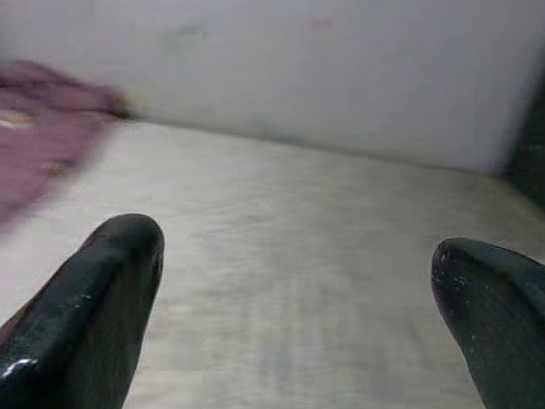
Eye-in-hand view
Input: Could you estimate how far point 47,307 is from the camera?
Output: approximately 6.2 cm
Input: I wonder if point 279,368 is further away from the camera than point 481,271.
Output: yes
Input: Is point 495,360 nearer than 4 cm to the camera or not?
Output: no
